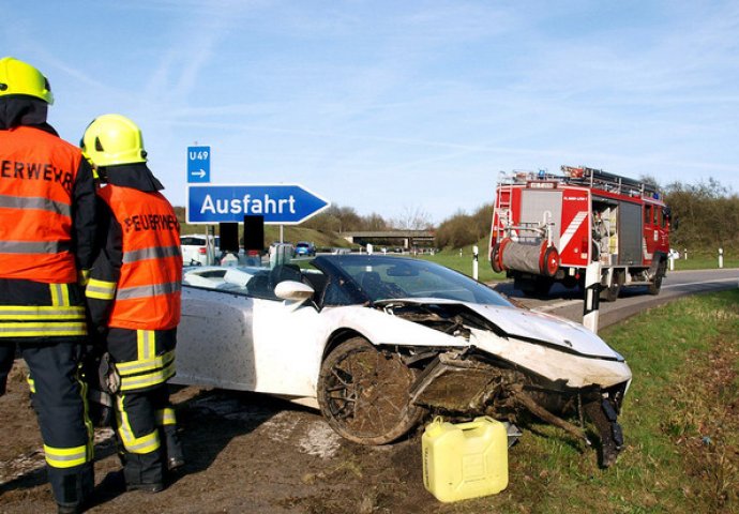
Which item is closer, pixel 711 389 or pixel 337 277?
pixel 337 277

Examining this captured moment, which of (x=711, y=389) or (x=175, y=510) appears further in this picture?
(x=711, y=389)

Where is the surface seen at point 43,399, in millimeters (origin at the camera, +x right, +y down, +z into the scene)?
(-1516, 665, 3051)

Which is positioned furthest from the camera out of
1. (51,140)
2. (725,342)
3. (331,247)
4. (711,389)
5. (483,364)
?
(331,247)

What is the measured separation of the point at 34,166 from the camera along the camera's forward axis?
3000 mm

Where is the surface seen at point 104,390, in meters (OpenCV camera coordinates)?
(-1.36, 0.68, 3.37)

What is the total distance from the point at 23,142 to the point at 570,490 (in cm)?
315

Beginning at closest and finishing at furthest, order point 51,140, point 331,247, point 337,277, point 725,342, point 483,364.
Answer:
point 51,140
point 483,364
point 337,277
point 725,342
point 331,247

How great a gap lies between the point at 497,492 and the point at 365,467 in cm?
76

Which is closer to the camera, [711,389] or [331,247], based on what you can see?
[711,389]

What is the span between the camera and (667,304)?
12969 millimetres

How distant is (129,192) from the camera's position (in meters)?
3.46

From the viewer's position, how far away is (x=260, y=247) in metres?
7.45

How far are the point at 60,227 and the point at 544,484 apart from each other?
8.96 ft

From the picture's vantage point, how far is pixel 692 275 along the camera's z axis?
1022 inches

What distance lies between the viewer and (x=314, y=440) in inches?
165

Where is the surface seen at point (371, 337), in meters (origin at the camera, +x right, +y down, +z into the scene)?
(0.01, 0.48, 3.92)

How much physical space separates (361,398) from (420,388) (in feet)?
1.73

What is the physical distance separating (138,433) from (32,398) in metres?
0.55

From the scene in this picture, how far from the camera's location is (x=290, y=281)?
458 centimetres

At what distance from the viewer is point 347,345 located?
410 centimetres

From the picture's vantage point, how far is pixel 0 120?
3.08m

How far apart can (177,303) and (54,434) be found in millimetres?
904
